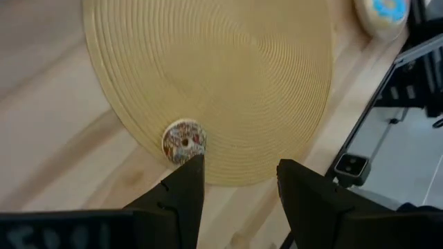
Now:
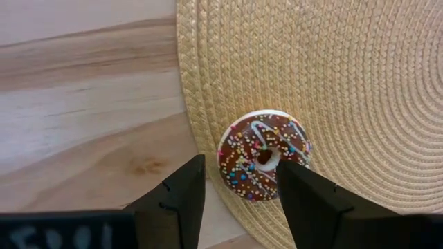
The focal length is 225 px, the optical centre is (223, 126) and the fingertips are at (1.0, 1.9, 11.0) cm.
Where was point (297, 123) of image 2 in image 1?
[189, 120]
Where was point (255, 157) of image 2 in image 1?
[180, 145]
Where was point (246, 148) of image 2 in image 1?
[173, 143]
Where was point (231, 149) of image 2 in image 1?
[168, 147]
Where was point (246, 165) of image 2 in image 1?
[178, 150]
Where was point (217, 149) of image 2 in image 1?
[162, 151]
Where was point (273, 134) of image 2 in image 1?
[181, 132]
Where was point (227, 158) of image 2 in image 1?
[168, 152]
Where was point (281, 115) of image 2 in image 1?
[180, 123]
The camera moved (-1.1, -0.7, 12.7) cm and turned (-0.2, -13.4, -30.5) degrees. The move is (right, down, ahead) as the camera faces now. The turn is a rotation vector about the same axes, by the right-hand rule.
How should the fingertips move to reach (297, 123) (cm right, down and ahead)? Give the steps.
Same point in image 1: (189, 120)
Lens distortion: small
Without the rotation = (189, 120) rotated by (0.2, 13.4, 30.5) degrees = (247, 117)
Disparity in x = 247 - 297 = -50 px
Pixels from centre = 247 - 223 = 24 px
Depth = (focal length × move right - pixels from centre × move ahead) / disparity = (225 × (-1.1) - 24 × 12.7) / (-50) = (-247.5 - 304.8) / (-50) = -552.3 / (-50) = 11.0 cm
Right of the camera = (x - centre x) × depth / focal length = (297 - 223) × 11.0 / 225 = 3.6 cm
Down from the camera = (y - centre y) × depth / focal length = (123 - 126) × 11.0 / 225 = -0.1 cm
Offset = (right, down, depth) - fingertips = (3.6, -0.1, 11.0) - (1.0, 1.9, 11.0) = (2.6, -2.0, 0.0) cm
Between the fingers? no
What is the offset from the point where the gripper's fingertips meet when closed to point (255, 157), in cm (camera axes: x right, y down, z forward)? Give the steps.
Same point in image 1: (180, 145)
Lens distortion: small
Without the rotation = (180, 145) rotated by (0.2, 13.4, 30.5) degrees = (227, 133)
Disparity in x = 227 - 255 = -28 px
Pixels from centre = 227 - 223 = 4 px
Depth = (focal length × move right - pixels from centre × move ahead) / disparity = (225 × (-1.1) - 4 × 12.7) / (-28) = (-247.5 - 50.8) / (-28) = -298.3 / (-28) = 10.7 cm
Right of the camera = (x - centre x) × depth / focal length = (255 - 223) × 10.7 / 225 = 1.5 cm
Down from the camera = (y - centre y) × depth / focal length = (157 - 126) × 10.7 / 225 = 1.5 cm
Offset = (right, down, depth) - fingertips = (1.5, 1.5, 10.7) - (1.0, 1.9, 11.0) = (0.5, -0.4, -0.3) cm
Between the fingers? yes
